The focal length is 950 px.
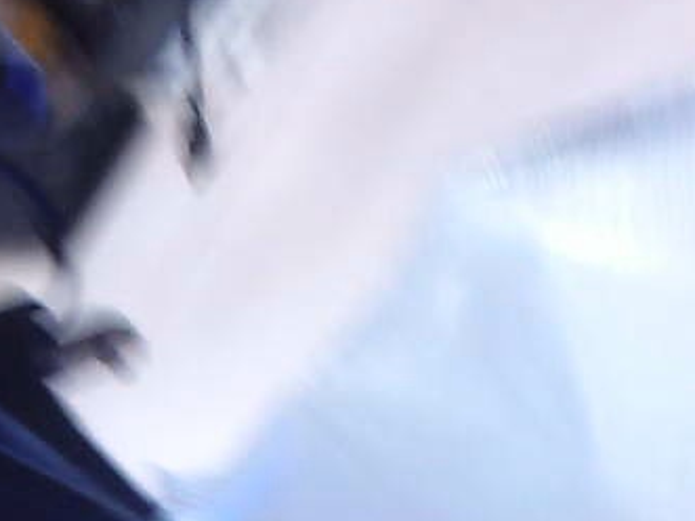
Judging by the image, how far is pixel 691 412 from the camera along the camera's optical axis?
0.796ft

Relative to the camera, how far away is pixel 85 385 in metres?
0.547

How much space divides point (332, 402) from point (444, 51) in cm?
19.0

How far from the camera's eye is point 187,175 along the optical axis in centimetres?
62.3

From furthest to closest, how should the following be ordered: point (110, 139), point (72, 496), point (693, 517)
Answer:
point (110, 139) → point (693, 517) → point (72, 496)

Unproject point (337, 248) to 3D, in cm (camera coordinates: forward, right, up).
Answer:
(42.5, -0.5, 0.5)

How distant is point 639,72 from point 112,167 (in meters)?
0.504

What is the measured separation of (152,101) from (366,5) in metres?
0.268

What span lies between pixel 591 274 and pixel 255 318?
0.610 ft

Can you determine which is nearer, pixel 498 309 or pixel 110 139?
pixel 498 309

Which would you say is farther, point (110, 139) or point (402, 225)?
point (110, 139)

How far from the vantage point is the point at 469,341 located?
32.1 centimetres

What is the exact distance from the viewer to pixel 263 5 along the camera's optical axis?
2.170 ft

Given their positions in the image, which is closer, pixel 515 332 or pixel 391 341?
pixel 515 332

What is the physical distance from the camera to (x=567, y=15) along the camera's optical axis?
1.313ft

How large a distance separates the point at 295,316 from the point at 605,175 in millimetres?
151

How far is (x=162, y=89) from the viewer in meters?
0.769

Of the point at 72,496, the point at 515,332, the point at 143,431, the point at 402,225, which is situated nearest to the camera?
the point at 72,496

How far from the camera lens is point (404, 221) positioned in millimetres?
397

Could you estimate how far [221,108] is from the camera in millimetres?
649

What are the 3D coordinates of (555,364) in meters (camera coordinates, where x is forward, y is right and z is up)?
(0.286, 0.062, -0.031)

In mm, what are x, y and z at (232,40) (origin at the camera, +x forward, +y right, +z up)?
(661, -79, 148)

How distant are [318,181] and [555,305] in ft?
0.653
